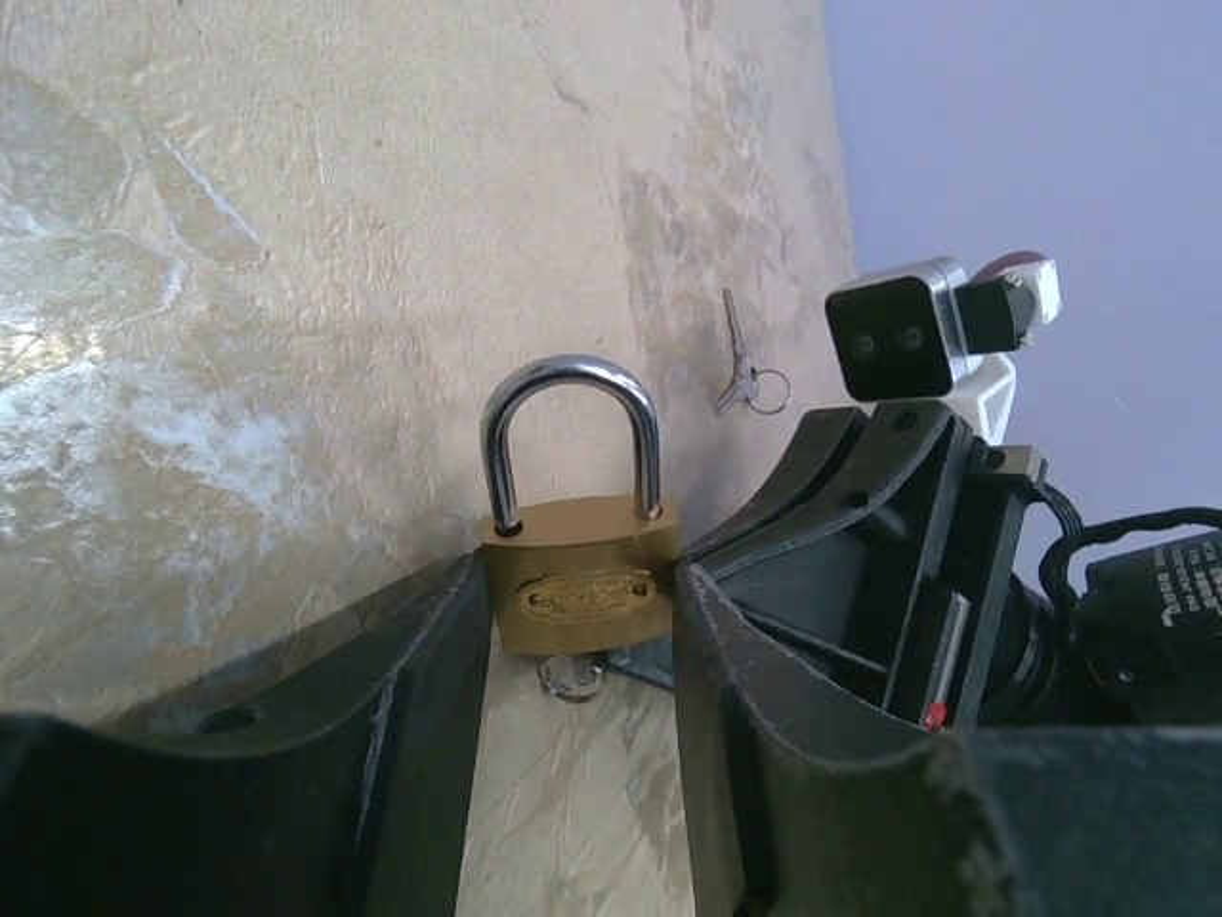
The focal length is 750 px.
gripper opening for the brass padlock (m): 0.03
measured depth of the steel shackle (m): 0.12
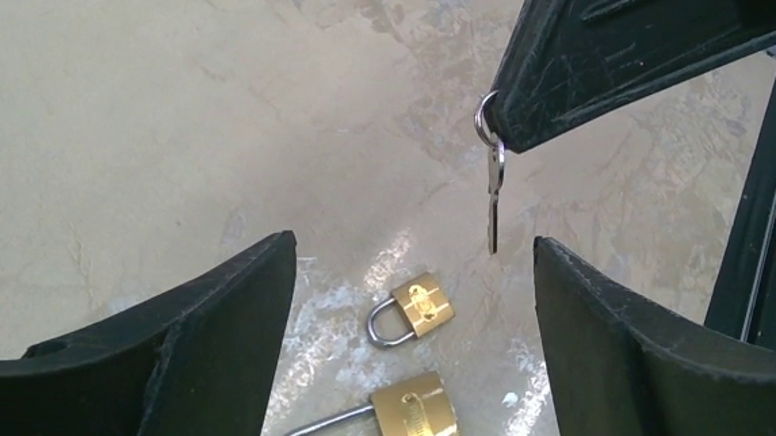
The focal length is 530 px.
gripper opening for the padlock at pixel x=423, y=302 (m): 0.03
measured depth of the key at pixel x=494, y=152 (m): 0.14
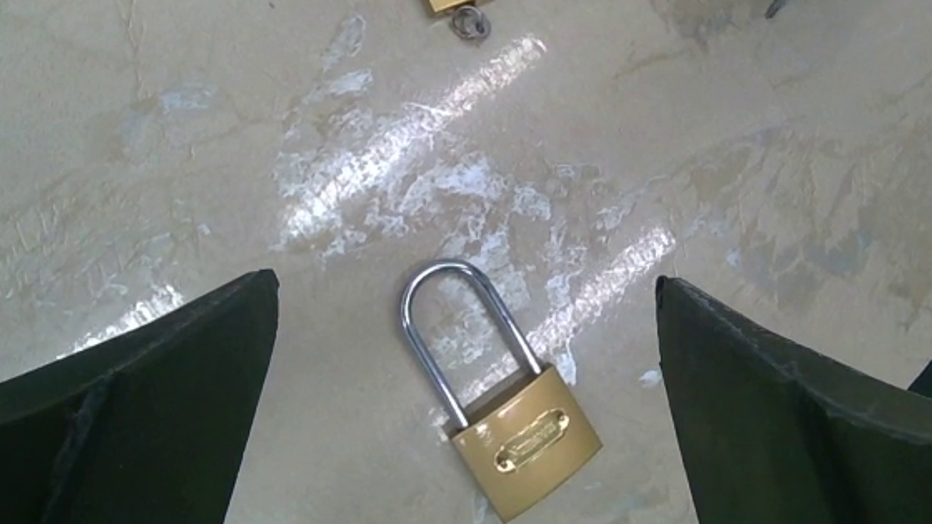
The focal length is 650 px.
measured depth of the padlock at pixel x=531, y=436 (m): 0.29
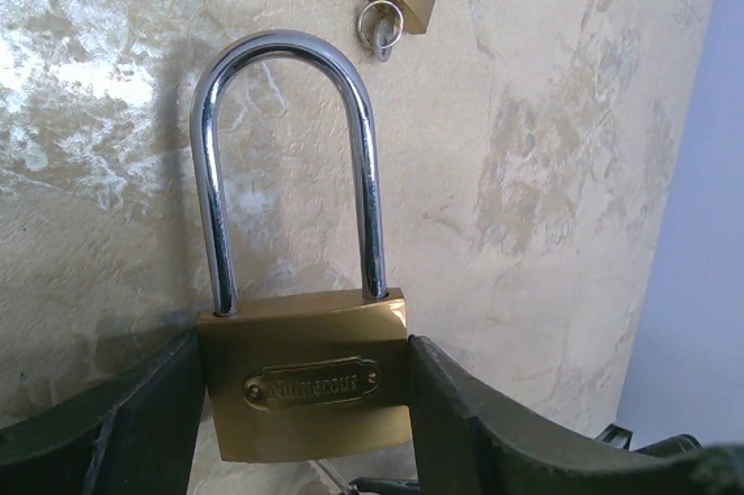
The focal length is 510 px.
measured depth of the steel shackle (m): 0.12
